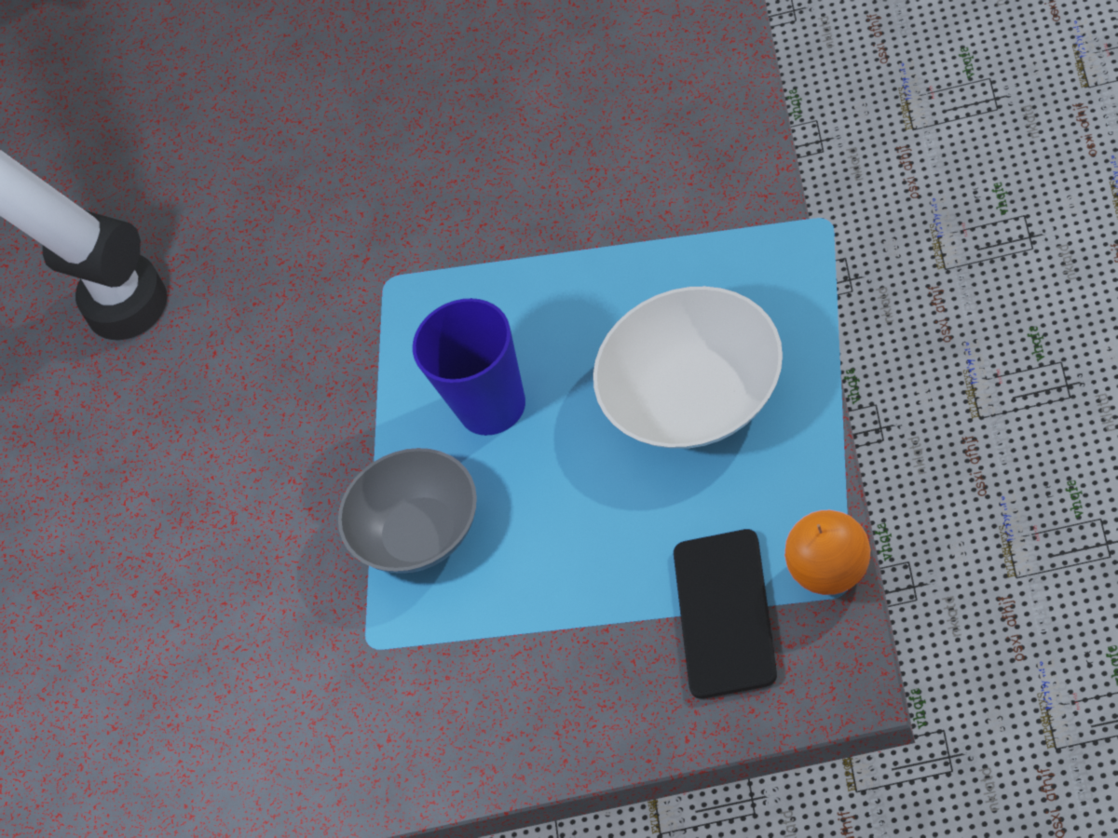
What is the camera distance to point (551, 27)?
2.89m

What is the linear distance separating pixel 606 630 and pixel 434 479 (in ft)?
0.68

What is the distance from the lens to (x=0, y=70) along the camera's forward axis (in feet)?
9.92

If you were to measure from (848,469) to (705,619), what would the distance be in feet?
0.57

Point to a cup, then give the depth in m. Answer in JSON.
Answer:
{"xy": [472, 364], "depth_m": 2.669}

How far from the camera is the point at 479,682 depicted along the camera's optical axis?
2.53 metres

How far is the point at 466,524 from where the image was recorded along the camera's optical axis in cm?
259.1

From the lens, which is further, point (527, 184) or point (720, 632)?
point (527, 184)

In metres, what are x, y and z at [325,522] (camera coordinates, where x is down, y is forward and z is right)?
(0.086, 2.649, -0.193)

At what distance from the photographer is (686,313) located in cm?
264.6

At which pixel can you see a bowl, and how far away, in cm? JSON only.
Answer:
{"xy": [688, 367], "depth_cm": 264.2}

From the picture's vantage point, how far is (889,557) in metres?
3.59

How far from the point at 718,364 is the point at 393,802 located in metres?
0.45

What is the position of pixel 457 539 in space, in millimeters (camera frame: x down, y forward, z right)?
(96, 2563, -81)

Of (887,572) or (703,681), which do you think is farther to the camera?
(887,572)

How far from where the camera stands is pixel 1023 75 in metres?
3.92

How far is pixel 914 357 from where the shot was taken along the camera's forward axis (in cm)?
372.9

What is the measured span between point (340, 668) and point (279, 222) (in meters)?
0.47

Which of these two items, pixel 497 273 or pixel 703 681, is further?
pixel 497 273
